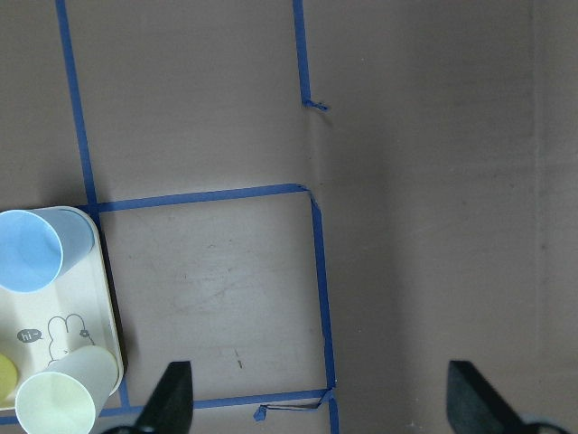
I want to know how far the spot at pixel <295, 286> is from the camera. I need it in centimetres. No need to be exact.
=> 47
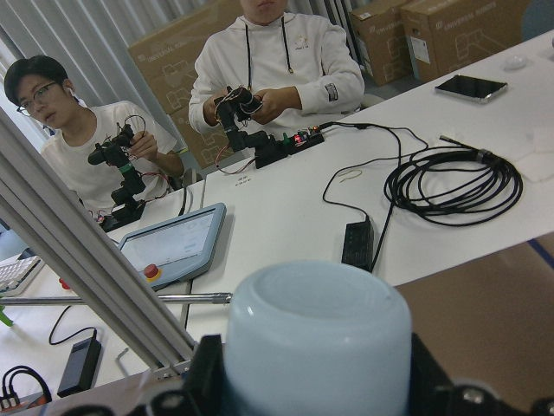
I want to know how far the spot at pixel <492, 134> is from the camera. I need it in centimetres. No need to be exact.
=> 81
